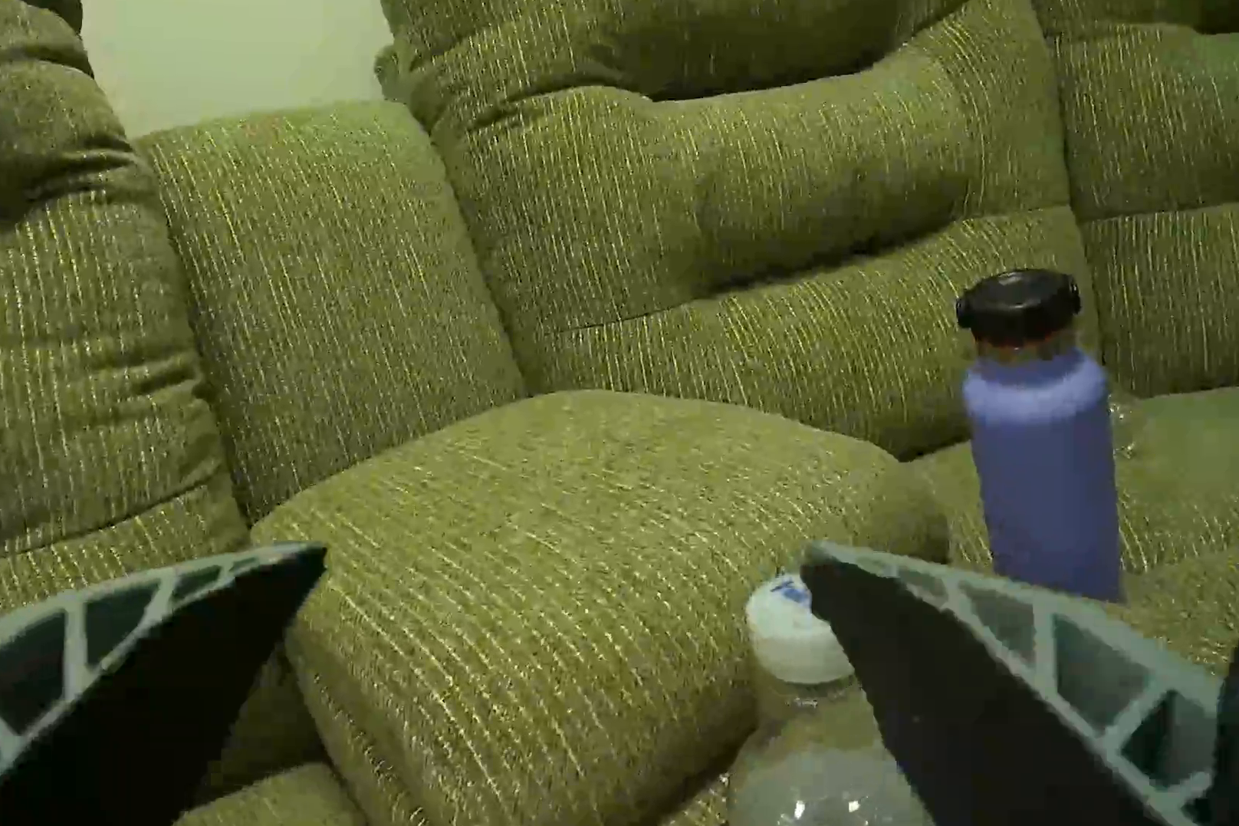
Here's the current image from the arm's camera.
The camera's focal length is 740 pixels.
Input: When the black loop lid located at (1033, 305) and the white cap located at (794, 643) are slid together sideways, which edge of the white cap located at (794, 643) makes contact, left or right?
Output: right
Input: If the white cap located at (794, 643) and the bottle located at (1033, 389) were accidentally swapped, on which side of the bottle located at (1033, 389) would the white cap located at (794, 643) then be, left or right?
Output: right
Input: For a grab at the centre of this view, which way should the robot correct to get the black loop lid located at (1033, 305), left or right?
Output: right
Input: Would the test x < width / 2 evaluate to true for the bottle located at (1033, 389)?
Output: no
Input: With y measured downward from the top of the image, whose center has the lower y number, the black loop lid located at (1033, 305) or the white cap located at (794, 643)?
Output: the black loop lid
